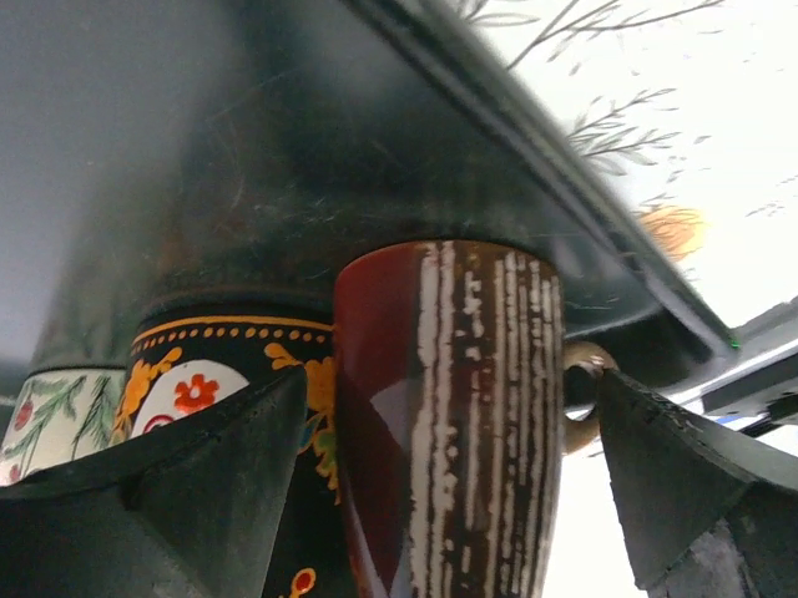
What's the z-distance of the floral mug @ (193,380) from the camera (millimetres)? Return JSON.
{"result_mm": 160}
Give the horizontal offset in the image from the fingertips to the floral mug @ (193,380). Report lengths in millimetres. Return JSON. Use signs: + is right.
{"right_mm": -77}
